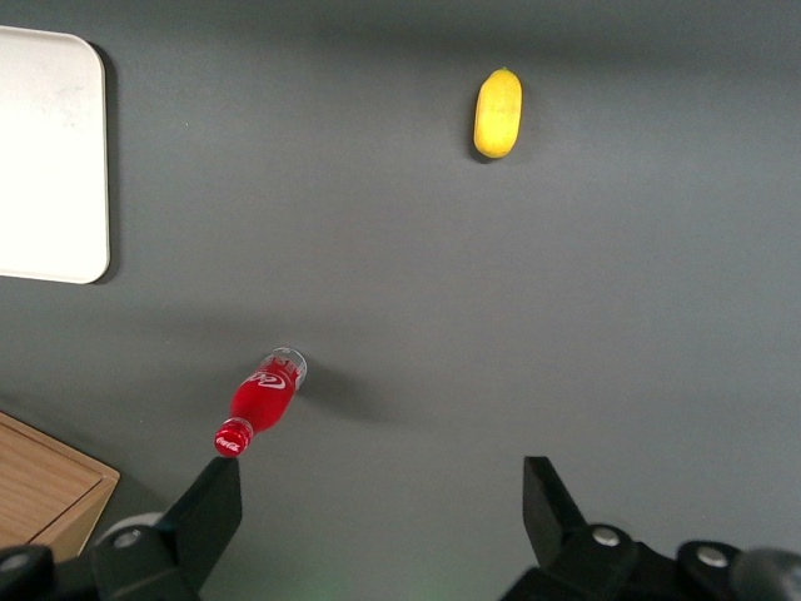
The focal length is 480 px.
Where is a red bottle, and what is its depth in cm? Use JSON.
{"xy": [263, 397], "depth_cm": 46.9}
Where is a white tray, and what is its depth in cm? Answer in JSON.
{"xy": [54, 190], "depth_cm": 54.7}
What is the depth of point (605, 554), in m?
0.090
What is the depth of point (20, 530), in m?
0.495
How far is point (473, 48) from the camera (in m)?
0.518
